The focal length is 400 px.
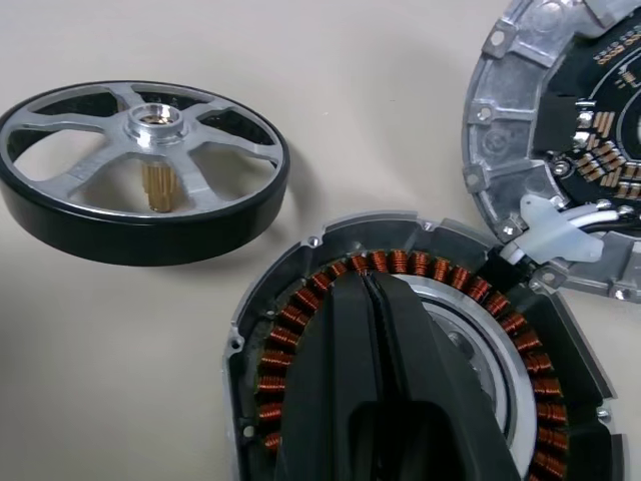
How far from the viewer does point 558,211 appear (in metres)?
0.102

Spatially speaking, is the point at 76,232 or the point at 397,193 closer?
the point at 76,232

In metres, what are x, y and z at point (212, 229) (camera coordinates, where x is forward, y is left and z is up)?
(0.101, 0.026, 0.003)

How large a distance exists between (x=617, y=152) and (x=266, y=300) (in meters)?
0.092

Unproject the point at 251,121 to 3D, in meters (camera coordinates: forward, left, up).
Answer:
(0.141, 0.023, 0.042)

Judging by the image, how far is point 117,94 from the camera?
13.1 centimetres

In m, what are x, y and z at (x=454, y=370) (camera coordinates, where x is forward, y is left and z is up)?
(0.063, -0.022, -0.021)

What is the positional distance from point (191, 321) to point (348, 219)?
53 millimetres

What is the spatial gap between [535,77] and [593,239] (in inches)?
1.70

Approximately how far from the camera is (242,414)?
0.086 m

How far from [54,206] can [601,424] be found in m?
0.137

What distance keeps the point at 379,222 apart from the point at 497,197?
0.106 feet

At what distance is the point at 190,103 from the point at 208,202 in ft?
0.182

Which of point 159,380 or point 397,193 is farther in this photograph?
point 397,193

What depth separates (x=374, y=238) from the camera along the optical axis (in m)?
0.114

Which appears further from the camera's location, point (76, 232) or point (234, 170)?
point (234, 170)

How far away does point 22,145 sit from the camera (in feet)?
0.365

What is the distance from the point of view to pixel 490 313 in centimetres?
10.9

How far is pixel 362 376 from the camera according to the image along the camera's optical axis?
0.194 feet

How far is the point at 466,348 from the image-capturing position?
0.101 metres

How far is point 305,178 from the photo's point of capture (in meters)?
0.144
